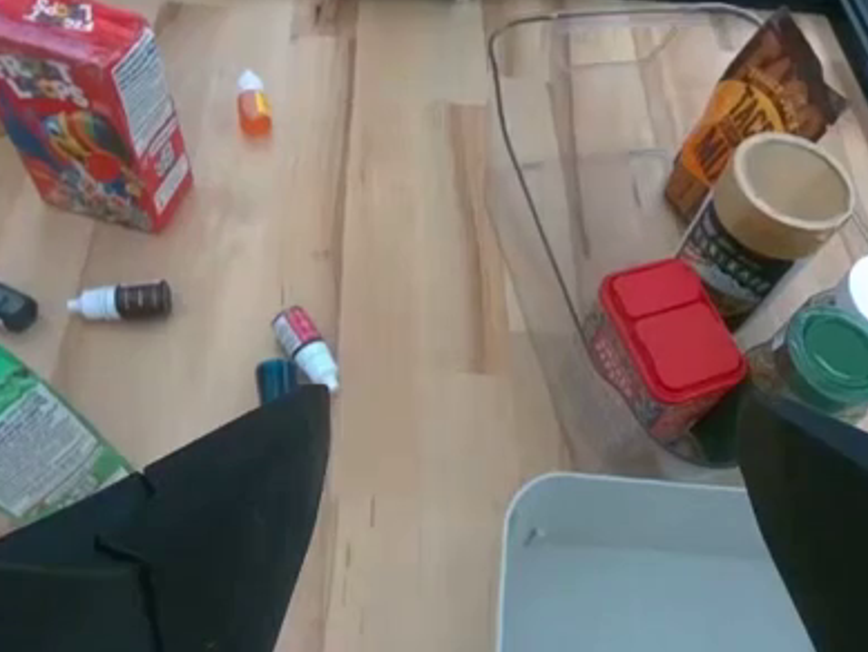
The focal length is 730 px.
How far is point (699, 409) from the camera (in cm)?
32.0
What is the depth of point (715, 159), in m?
0.429
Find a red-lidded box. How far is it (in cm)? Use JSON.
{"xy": [668, 353], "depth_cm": 30.7}
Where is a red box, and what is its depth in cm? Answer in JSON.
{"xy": [63, 52], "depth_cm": 31.2}
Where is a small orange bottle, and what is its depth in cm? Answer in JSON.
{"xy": [255, 117], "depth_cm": 44.5}
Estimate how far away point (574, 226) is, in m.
0.448
